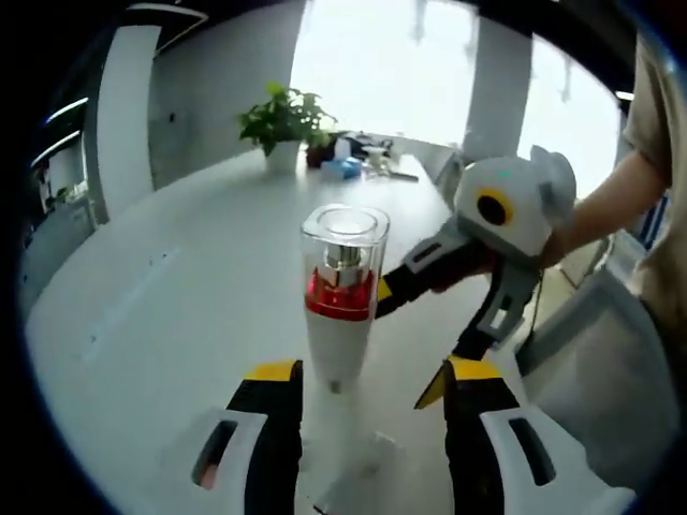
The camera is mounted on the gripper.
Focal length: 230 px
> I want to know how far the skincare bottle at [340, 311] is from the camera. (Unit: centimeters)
Roughly 11.1 cm.
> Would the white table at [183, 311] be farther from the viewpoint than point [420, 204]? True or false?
false
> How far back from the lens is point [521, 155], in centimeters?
168.3 cm from the camera.
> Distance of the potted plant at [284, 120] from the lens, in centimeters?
Close to 65.0 cm.
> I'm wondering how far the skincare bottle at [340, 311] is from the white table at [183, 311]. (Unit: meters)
Around 0.260 m.
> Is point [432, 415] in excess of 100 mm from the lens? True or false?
true
